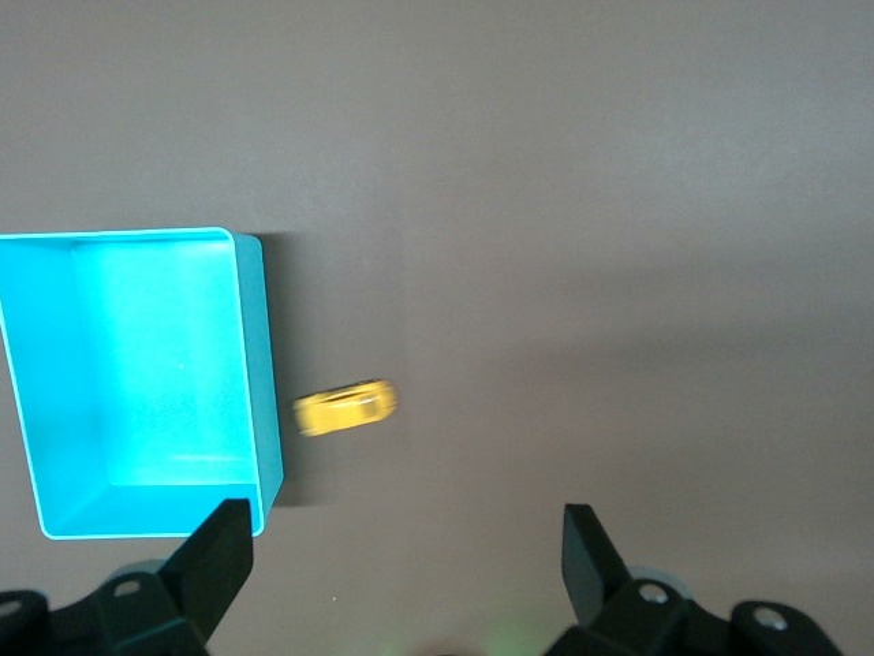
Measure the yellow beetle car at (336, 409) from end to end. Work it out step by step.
Real size ≈ 11.9 cm
Opposite edges: (296, 419), (394, 395)
Size in pixels = √((394 − 296)² + (419 − 395)²) = 101 px
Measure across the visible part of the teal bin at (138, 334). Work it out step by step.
Real size ≈ 33.7 cm
Opposite edges: (135, 231), (146, 536)
Size in pixels = √((146 − 135)² + (536 − 231)²) = 305 px
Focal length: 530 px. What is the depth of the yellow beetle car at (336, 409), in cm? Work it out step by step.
Distance = focal length × real size ÷ size in pixels = 530 × 11.9 ÷ 101 = 62.4 cm
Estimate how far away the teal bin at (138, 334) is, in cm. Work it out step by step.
Distance = focal length × real size ÷ size in pixels = 530 × 33.7 ÷ 305 = 58.6 cm
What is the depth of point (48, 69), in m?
0.56
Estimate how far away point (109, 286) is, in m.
0.61
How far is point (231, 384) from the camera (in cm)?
63.1
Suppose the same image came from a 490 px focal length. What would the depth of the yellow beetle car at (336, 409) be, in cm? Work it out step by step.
Distance = focal length × real size ÷ size in pixels = 490 × 11.9 ÷ 101 = 57.7 cm
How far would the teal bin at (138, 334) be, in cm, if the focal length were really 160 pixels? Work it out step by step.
Distance = focal length × real size ÷ size in pixels = 160 × 33.7 ÷ 305 = 17.7 cm
